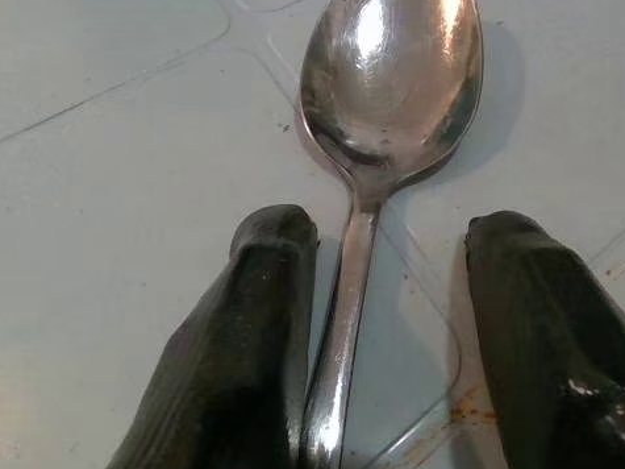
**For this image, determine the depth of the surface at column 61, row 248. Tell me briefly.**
Its depth is about 4.2 inches.

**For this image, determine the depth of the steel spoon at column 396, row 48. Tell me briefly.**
Its depth is about 4.7 inches.

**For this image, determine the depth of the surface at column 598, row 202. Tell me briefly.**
Its depth is about 4.1 inches.

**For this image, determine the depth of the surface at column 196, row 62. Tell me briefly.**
Its depth is about 5.2 inches.

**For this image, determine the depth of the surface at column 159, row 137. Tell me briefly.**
Its depth is about 4.8 inches.

